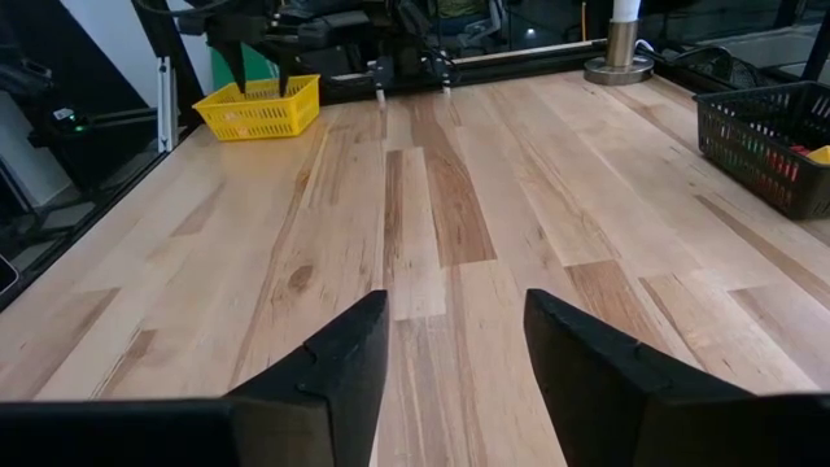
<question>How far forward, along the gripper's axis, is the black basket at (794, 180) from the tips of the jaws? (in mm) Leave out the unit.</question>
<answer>199</answer>
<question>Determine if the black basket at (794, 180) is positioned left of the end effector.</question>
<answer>nope</answer>
